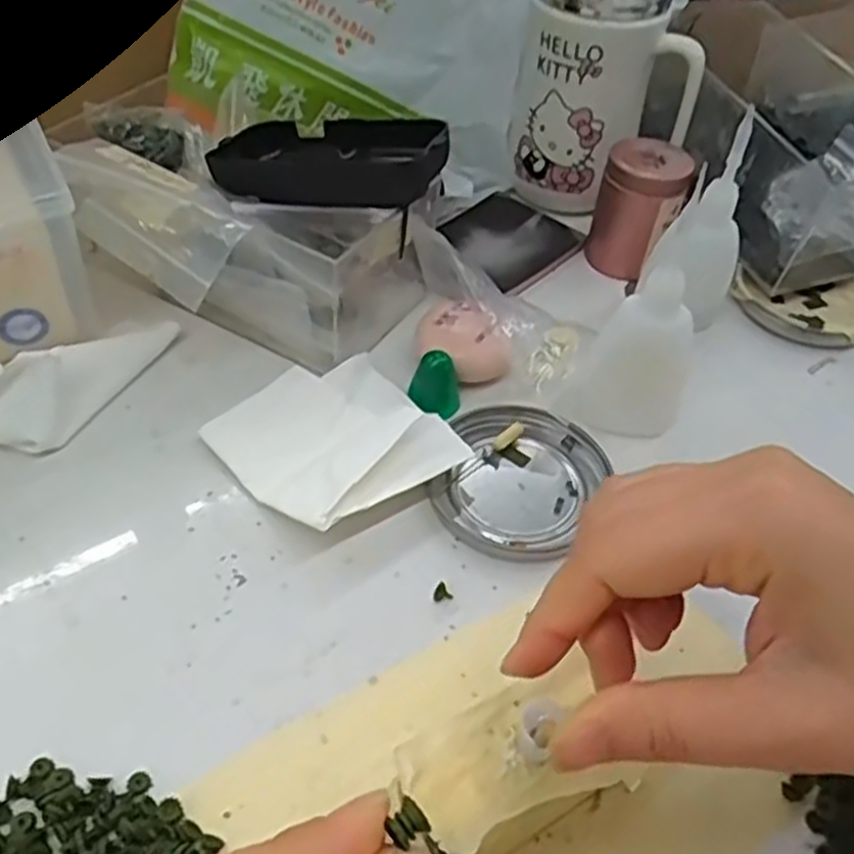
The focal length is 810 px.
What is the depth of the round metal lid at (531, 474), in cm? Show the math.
Endpoints: (428, 482), (602, 482)
Actual span ≈ 7.5 cm
Span in the image = 602 - 428 = 174 px
Distance = focal length * actual span / span in the image = 810 * 7.5 / 174 = 34.9 cm
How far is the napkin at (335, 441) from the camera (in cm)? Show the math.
Endpoints: (200, 431), (472, 455)
Actual span ≈ 11.7 cm
Span in the image = sqrt((472 - 200)^2 + (455 - 431)^2) = 273 px
Distance = focal length * actual span / span in the image = 810 * 11.7 / 273 = 34.7 cm
